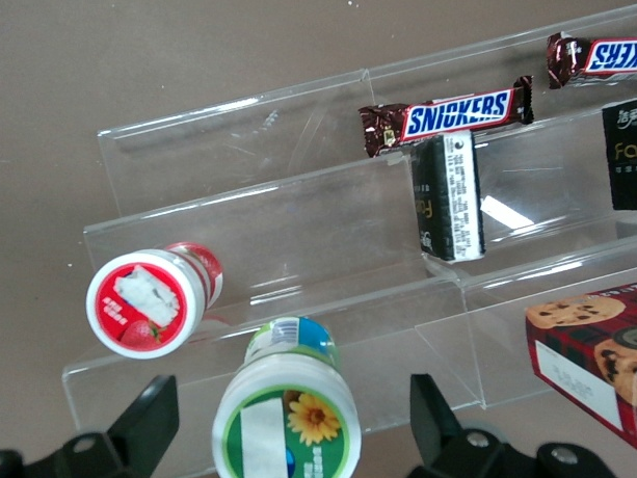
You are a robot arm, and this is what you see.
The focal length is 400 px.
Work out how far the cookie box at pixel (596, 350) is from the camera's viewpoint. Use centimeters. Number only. 17.0
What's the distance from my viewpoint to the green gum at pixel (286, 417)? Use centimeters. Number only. 14.2
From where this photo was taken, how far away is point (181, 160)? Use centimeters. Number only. 36.3
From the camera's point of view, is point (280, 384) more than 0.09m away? Yes.
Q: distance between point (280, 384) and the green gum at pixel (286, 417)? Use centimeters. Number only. 1.2
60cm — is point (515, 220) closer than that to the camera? Yes.
